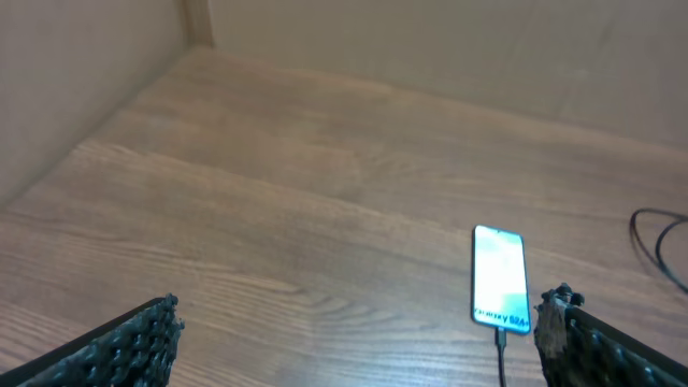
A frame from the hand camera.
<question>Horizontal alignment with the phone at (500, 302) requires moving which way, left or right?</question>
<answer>right</answer>
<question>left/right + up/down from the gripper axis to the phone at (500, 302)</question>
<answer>21.2 cm right and 26.9 cm down</answer>
